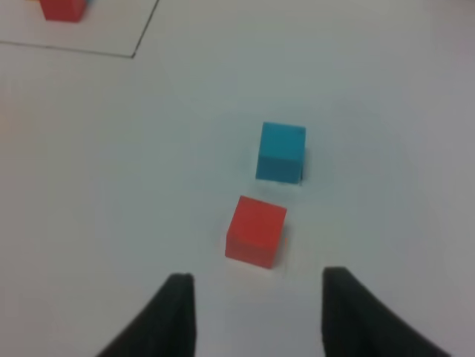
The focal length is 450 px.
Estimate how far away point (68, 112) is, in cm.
46.3
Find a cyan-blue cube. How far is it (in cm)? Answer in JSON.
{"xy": [282, 152], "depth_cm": 40.2}
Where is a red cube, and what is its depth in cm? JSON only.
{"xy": [257, 230], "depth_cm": 35.8}
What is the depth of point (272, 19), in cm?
58.4
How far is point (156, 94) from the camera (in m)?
0.487
